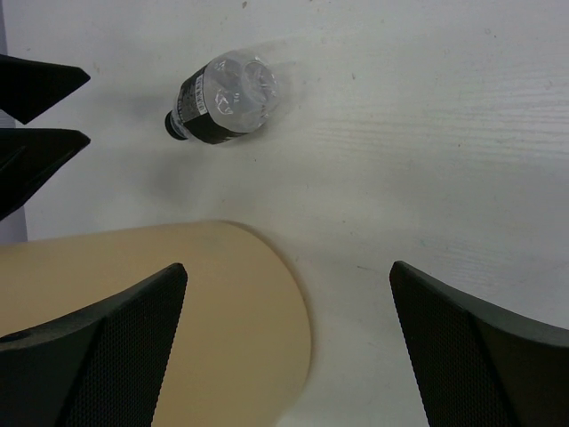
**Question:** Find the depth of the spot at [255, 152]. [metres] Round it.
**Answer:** 0.33 m

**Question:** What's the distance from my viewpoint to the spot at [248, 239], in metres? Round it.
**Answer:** 0.31 m

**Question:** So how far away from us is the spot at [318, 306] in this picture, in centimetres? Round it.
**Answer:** 31 cm

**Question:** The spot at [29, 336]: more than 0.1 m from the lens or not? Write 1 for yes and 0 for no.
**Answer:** 0

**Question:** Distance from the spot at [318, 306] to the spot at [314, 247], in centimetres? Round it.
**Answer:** 5 cm

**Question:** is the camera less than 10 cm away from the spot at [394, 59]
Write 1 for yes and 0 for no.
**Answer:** 0

